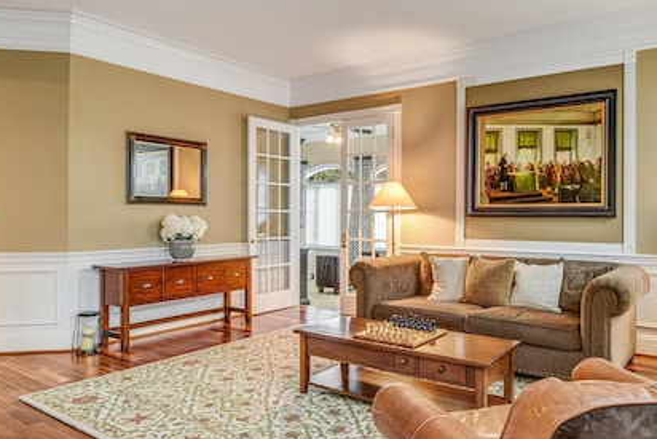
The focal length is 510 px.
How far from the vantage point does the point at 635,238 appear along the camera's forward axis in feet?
13.2

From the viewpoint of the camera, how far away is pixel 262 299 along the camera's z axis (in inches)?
242

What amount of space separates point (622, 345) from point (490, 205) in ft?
6.18

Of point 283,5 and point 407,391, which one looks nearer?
point 407,391

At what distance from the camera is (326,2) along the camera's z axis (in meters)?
4.11

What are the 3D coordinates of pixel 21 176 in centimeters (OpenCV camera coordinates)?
(-261, -38, 472)

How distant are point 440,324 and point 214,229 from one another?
9.55ft

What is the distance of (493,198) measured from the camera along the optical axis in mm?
4838

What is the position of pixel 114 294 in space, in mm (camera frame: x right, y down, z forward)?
(-1824, 644, 4659)

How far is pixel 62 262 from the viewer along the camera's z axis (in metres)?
4.75

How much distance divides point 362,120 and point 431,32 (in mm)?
1493

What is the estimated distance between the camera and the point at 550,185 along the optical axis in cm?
447

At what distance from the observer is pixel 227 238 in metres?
5.96

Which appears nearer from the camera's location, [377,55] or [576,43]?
[576,43]

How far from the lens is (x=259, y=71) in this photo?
6.18 meters

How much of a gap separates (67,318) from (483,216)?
3914 millimetres

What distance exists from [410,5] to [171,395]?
3414 mm

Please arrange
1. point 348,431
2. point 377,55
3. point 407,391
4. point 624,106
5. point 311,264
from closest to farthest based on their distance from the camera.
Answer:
point 407,391 < point 348,431 < point 624,106 < point 377,55 < point 311,264

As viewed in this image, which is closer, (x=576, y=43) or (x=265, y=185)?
(x=576, y=43)

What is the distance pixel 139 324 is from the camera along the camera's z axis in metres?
4.88

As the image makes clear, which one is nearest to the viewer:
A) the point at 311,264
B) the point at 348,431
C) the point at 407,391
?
the point at 407,391

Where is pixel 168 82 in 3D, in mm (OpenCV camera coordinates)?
(-1607, -1405, 5403)

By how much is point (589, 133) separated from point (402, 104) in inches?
80.5
